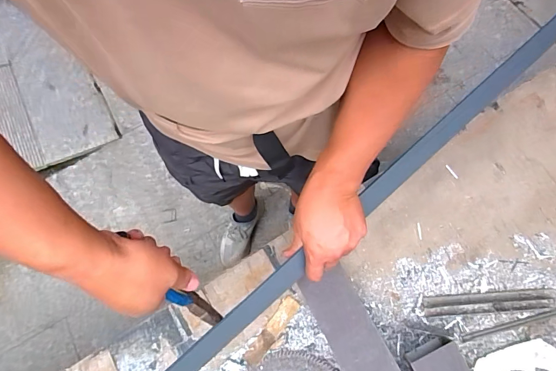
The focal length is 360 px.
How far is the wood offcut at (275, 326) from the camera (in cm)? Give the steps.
Edges: (295, 298), (248, 365)
Actual size ≈ 15.0 cm
Size in pixels = √((295 - 248)² + (365 - 298)²) = 82 px
Distance from the camera = focal length × actual size / size in pixels = 360 × 15.0 / 82 = 65.9 cm
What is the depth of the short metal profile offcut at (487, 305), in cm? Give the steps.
Edges: (421, 307), (553, 297)
Actual size ≈ 24.6 cm
Size in pixels = √((553 - 421)² + (307 - 297)²) = 132 px
Distance from the camera = focal length × actual size / size in pixels = 360 × 24.6 / 132 = 67.1 cm
